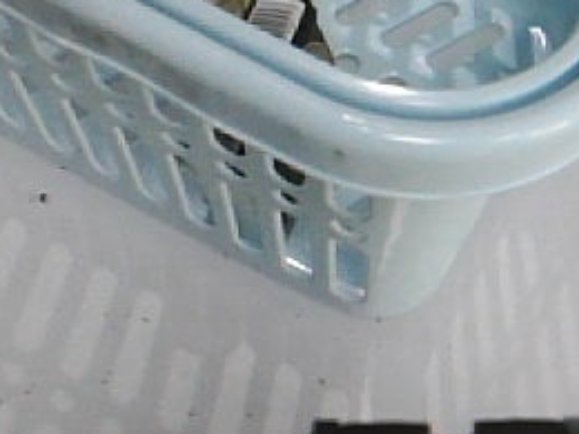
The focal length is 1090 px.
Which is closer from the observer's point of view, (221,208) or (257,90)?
(257,90)

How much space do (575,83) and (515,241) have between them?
195 mm

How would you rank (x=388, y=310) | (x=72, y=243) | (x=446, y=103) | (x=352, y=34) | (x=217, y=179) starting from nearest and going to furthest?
(x=446, y=103), (x=217, y=179), (x=388, y=310), (x=72, y=243), (x=352, y=34)

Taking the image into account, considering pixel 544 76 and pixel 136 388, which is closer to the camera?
pixel 544 76

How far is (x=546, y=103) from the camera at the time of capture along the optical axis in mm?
229

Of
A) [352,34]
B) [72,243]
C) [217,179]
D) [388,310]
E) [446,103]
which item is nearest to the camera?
[446,103]

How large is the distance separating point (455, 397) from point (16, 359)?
155 millimetres

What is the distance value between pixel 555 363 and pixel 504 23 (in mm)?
151

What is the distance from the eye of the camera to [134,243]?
0.420 metres

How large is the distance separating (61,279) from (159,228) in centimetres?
3.9

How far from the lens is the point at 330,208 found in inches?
12.21

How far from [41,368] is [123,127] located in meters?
0.101

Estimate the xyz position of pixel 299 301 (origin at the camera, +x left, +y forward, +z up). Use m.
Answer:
(-0.004, 0.409, -0.031)

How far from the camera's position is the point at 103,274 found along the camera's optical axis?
16.31 inches

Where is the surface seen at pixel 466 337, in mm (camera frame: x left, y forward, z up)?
(-65, 403, -45)

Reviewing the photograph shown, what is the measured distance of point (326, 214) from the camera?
1.037ft

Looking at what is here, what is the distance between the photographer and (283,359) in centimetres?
39.9

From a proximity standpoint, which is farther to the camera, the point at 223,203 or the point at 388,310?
the point at 388,310

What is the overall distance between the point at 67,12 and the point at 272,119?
5.1 centimetres

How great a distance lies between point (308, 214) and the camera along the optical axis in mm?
325

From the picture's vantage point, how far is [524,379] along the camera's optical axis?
39.5 centimetres

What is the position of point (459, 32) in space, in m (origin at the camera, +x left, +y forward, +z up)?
(-0.072, 0.458, 0.078)

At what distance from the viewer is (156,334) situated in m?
0.404
